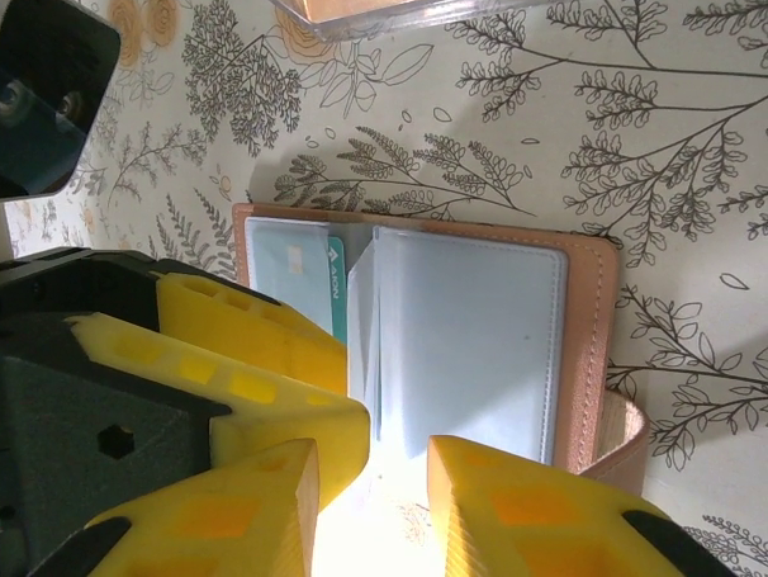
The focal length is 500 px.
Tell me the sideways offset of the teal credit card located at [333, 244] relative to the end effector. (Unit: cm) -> 1.2cm to the left
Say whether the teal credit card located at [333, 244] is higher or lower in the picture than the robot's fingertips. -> higher
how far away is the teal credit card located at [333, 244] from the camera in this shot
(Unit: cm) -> 17.5cm
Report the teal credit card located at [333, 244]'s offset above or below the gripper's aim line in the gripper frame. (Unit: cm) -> 0.7cm up
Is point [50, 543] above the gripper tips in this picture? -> no
